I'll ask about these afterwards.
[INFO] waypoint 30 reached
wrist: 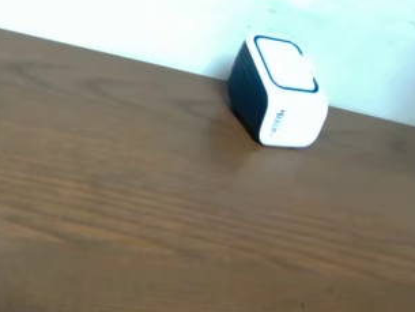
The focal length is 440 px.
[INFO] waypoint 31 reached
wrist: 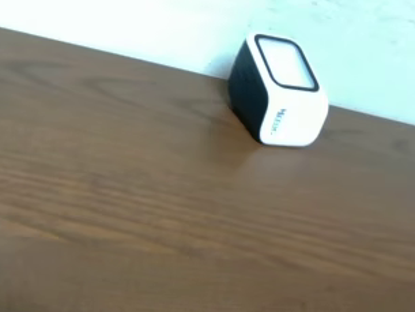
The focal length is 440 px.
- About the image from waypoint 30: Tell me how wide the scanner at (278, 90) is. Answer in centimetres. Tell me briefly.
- The real width of the scanner at (278, 90) is roughly 12.0 cm.
